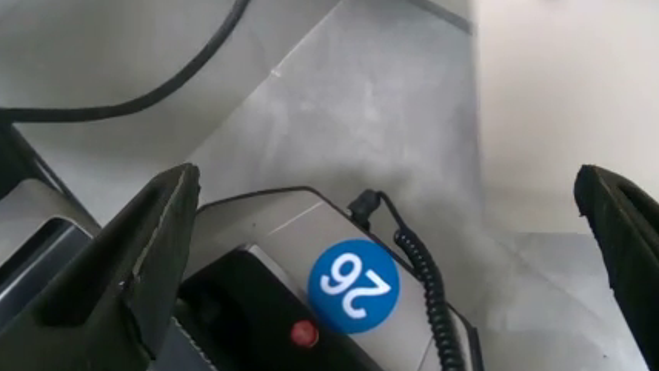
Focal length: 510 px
What is the direct line distance between the surface at (13,60) and the surface at (37,264) (m)? Answer in JSON.
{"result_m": 0.404}
What is the direct line distance between the surface at (250,354) and the surface at (388,100) (m)? Answer in JSON.
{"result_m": 0.544}
What is the direct line distance between the surface at (225,96) and the surface at (451,28) (m)? Answer in JSON.
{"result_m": 0.423}
What distance separates the surface at (451,28) from the camera (m)? Answer in JSON.
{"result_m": 0.883}
